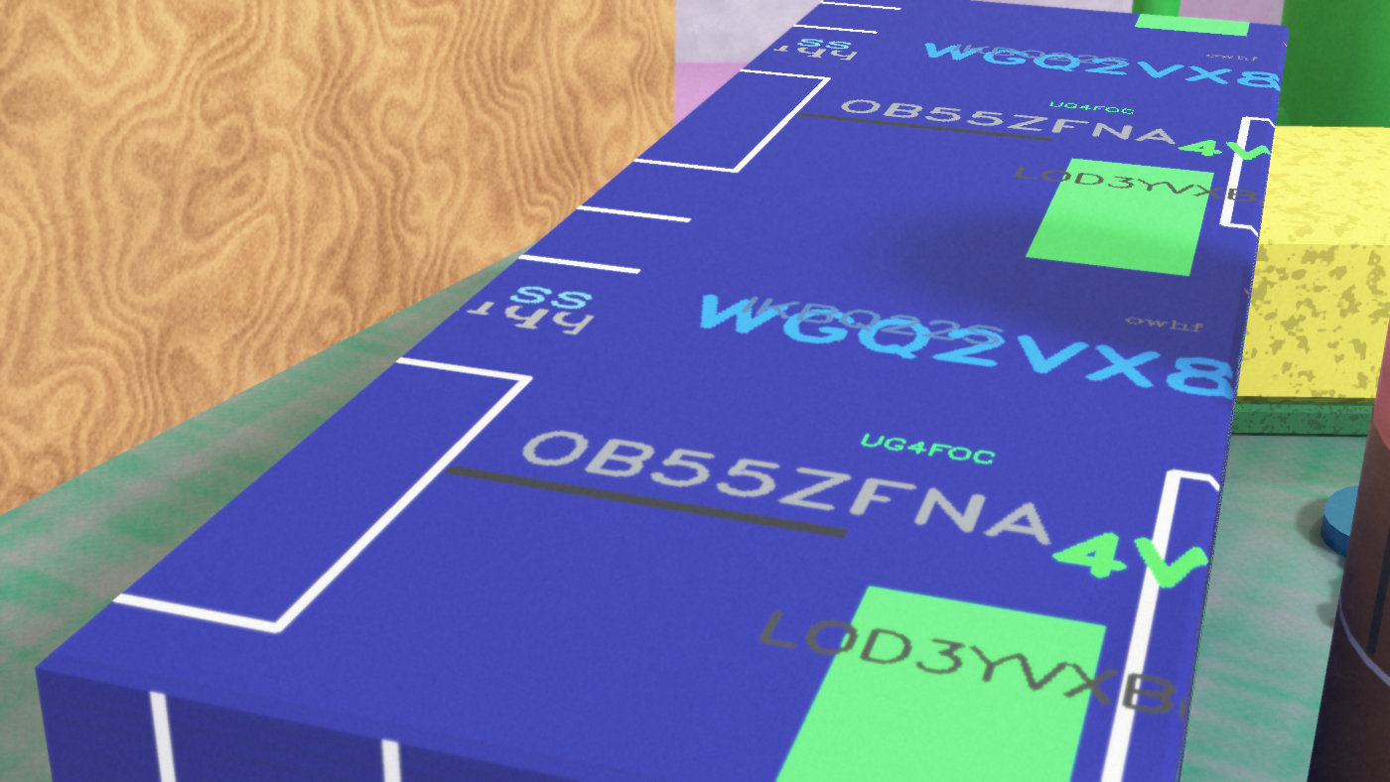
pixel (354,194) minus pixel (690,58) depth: -2.734 m.
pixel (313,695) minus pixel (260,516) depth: -0.022 m.
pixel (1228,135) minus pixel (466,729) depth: 0.118 m.
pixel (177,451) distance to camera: 0.319 m.
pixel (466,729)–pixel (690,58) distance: 3.246 m.
